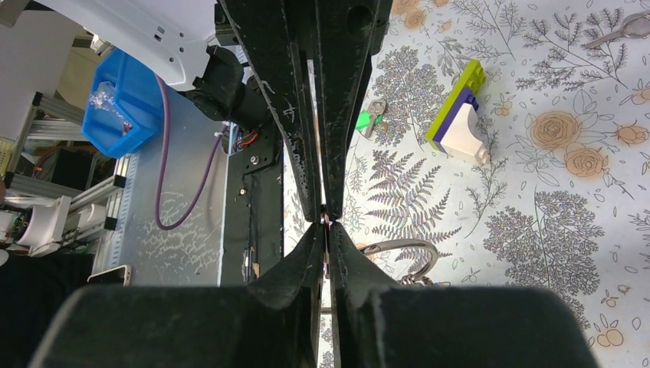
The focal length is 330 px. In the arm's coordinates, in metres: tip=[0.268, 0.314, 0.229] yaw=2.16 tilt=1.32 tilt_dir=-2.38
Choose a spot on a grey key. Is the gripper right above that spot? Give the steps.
Grey key: at (378, 103)
Where the gripper would land: (456, 279)
Gap right in the image ≈ -0.065 m
Gap up in the image ≈ 0.228 m
Image right, in the arm's axes = (cos(yaw), sin(yaw)) = (cos(2.16), sin(2.16)) = (-0.556, 0.831)
Image up, in the arm's axes = (-sin(yaw), cos(yaw)) = (-0.831, -0.556)
Move = gap right · image right + gap up · image up = -0.065 · (-0.556, 0.831) + 0.228 · (-0.831, -0.556) = (-0.153, -0.181) m
Goal = tip + move = (0.268, 0.314) + (-0.153, -0.181) = (0.115, 0.133) m
Distance to move = √((-0.153)² + (-0.181)²) = 0.237 m
Lined up (within 0.02 m)? 0.237 ≥ 0.02, so no
